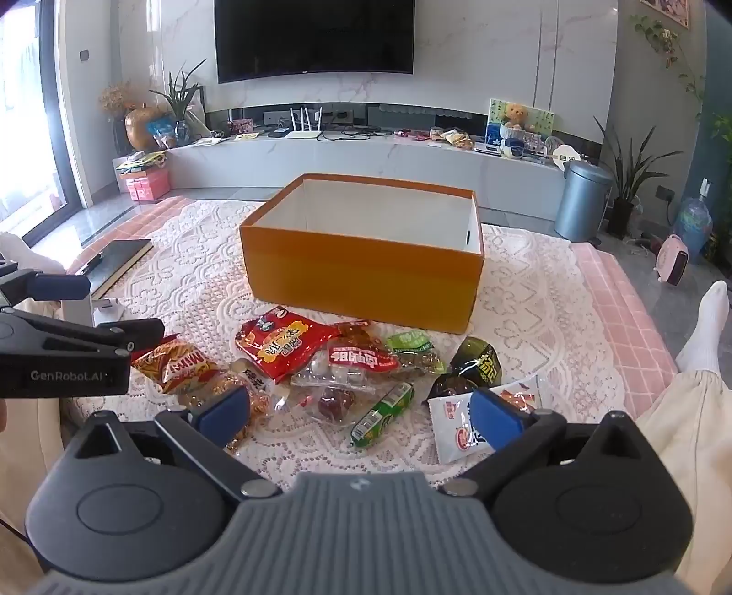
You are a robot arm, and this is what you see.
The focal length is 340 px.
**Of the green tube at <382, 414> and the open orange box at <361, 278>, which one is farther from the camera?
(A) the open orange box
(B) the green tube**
A

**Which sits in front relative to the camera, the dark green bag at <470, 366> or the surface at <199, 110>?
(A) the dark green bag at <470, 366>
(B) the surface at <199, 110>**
A

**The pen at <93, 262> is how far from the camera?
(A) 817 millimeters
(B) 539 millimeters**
B

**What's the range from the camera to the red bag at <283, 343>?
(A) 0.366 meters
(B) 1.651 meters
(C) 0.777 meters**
A

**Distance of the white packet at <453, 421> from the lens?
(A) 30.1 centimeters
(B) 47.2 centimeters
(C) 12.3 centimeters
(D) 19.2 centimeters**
A

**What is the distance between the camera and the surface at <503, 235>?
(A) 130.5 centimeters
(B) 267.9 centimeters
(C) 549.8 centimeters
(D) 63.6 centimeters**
D

